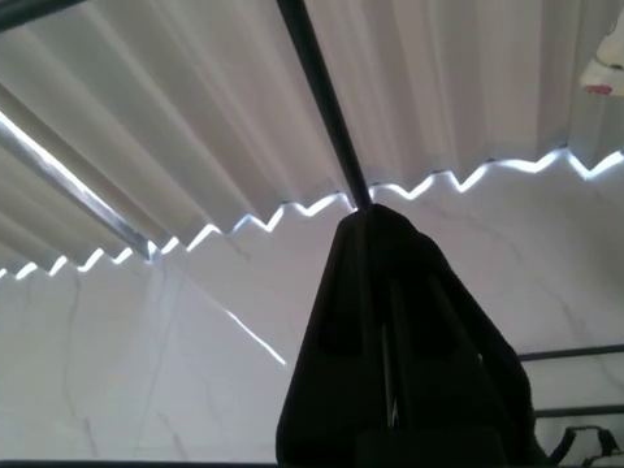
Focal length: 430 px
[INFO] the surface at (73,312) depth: 172.9 cm.
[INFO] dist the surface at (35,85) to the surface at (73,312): 92.8 cm.
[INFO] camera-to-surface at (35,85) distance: 117.8 cm.
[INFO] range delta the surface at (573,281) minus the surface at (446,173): -29.1 cm.
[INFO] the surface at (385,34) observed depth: 100.8 cm.
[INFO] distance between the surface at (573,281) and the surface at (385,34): 84.0 cm.
